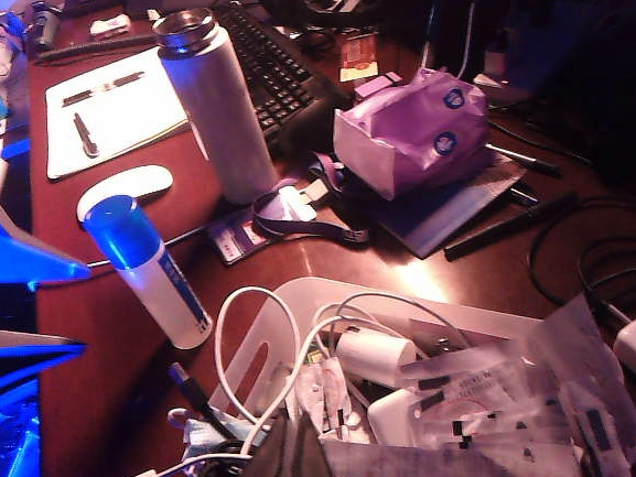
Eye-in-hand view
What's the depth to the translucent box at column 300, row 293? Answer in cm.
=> 35.6 cm.
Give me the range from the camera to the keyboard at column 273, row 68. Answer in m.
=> 0.710 m.
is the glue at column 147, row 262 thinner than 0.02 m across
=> No.
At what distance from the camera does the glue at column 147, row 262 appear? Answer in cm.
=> 36.5 cm.
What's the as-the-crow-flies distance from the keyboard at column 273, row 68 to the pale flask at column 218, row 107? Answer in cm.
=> 26.1 cm.
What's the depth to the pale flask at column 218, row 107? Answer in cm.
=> 47.4 cm.
